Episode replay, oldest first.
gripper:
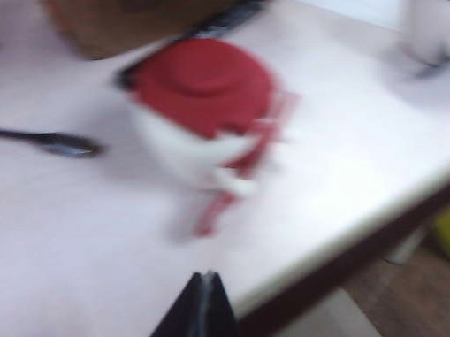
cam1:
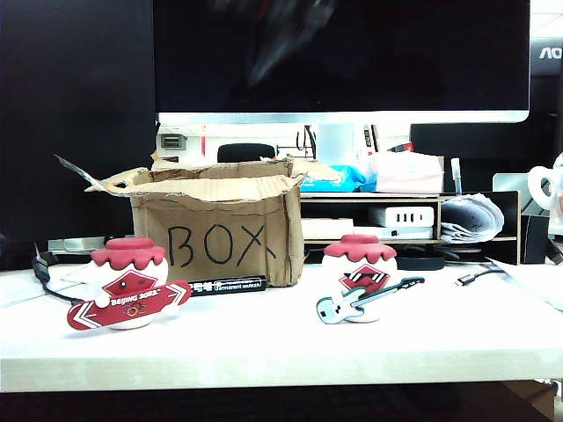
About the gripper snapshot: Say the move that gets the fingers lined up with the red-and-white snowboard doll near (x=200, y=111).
Left: 0.4 inches, up: 0.2 inches.
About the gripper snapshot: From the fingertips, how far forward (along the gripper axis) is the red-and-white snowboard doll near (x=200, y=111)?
3.2 inches.
